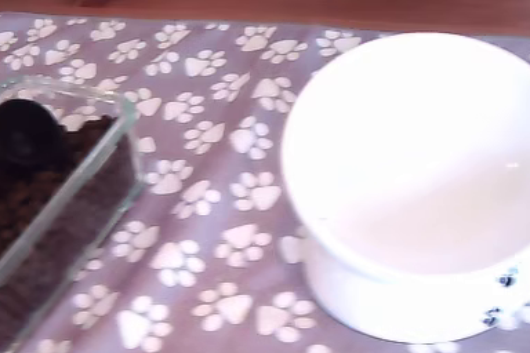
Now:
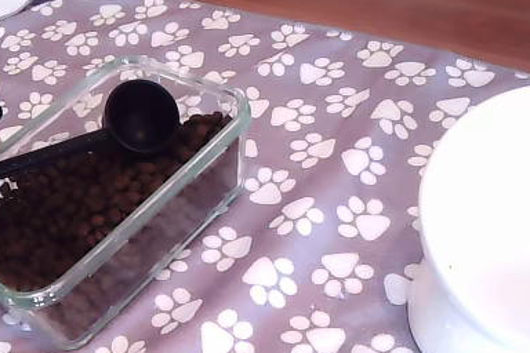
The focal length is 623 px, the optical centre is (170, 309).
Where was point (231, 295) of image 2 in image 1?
[143, 282]
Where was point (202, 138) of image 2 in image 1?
[93, 142]
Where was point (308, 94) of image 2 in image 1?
[195, 86]
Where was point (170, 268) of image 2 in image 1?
[86, 268]
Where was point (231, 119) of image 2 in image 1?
[115, 120]
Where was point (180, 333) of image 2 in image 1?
[100, 325]
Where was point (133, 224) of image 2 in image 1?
[35, 230]
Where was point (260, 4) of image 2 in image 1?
[142, 9]
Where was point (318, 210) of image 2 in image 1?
[214, 190]
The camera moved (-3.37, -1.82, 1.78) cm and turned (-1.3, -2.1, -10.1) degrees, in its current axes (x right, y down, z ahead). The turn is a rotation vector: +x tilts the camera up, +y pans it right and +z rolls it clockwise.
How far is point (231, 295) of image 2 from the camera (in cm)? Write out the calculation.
Match in image 1: (143, 282)
Lens distortion: small
Without the rotation = (143, 282) rotated by (1.3, 2.1, 10.1) degrees = (172, 266)
Disparity in x = 172 - 231 = -59 px
Pixels from centre = 172 - 170 = 2 px
Depth = (focal length × move right - pixels from centre × move ahead) / disparity = (623 × (-3.37) - 2 × 1.78) / (-59) = (-2099.51 - 3.56) / (-59) = -2103.07 / (-59) = 35.6 cm
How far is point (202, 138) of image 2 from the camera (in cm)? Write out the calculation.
Match in image 1: (93, 142)
Lens distortion: small
Without the rotation = (93, 142) rotated by (1.3, 2.1, 10.1) degrees = (147, 118)
Disparity in x = 147 - 202 = -55 px
Pixels from centre = 147 - 170 = -23 px
Depth = (focal length × move right - pixels from centre × move ahead) / disparity = (623 × (-3.37) - (-23) × 1.78) / (-55) = (-2099.51 - (-40.94)) / (-55) = -2058.57 / (-55) = 37.4 cm
